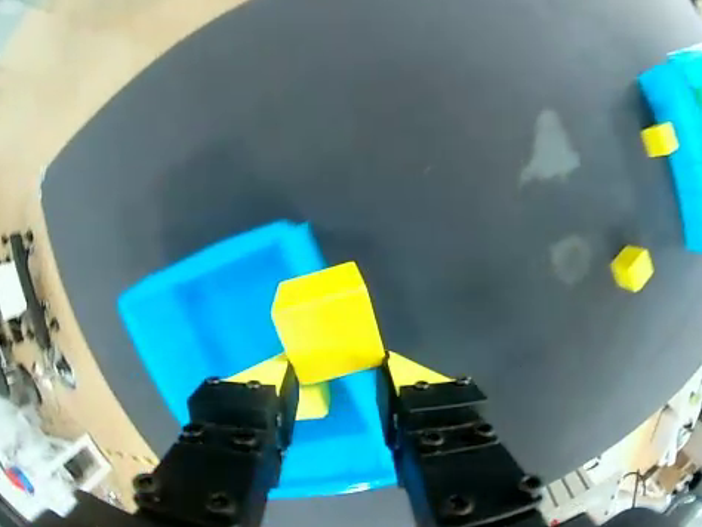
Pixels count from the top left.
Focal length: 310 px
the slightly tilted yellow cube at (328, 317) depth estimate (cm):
10.5
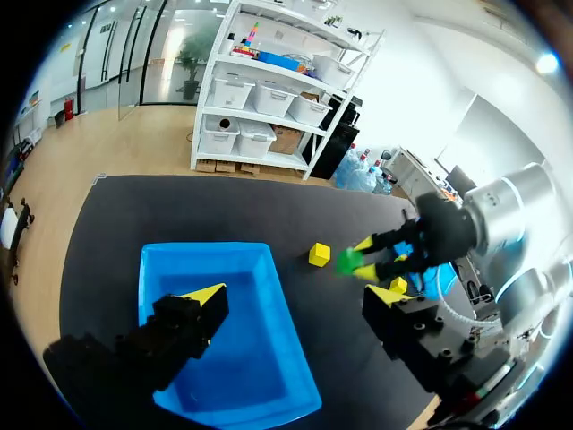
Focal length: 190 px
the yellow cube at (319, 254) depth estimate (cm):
33.4
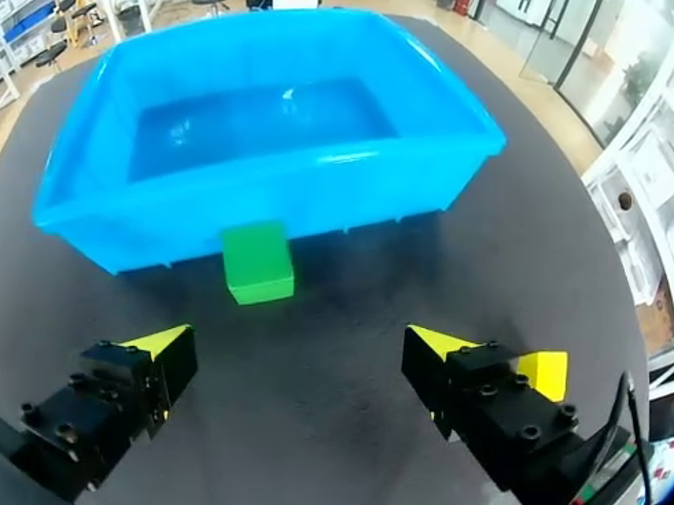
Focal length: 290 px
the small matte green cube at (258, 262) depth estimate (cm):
12.3
